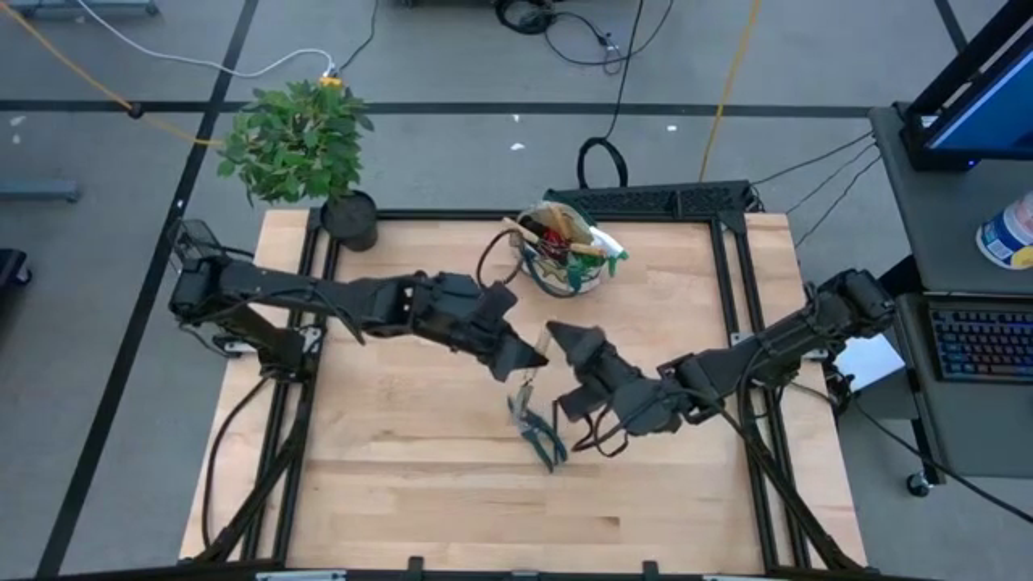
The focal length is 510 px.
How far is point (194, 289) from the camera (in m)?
0.673
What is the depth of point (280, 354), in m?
0.884
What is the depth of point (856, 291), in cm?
67.1
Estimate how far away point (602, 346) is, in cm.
63.7
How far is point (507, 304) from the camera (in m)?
0.718
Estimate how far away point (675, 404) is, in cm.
62.8
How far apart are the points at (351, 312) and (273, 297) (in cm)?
9.6
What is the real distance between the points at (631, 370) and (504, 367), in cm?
16.9
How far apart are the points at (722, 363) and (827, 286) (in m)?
0.183
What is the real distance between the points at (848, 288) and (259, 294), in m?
0.762
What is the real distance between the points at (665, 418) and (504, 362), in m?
0.208
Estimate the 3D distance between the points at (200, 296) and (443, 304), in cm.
32.9
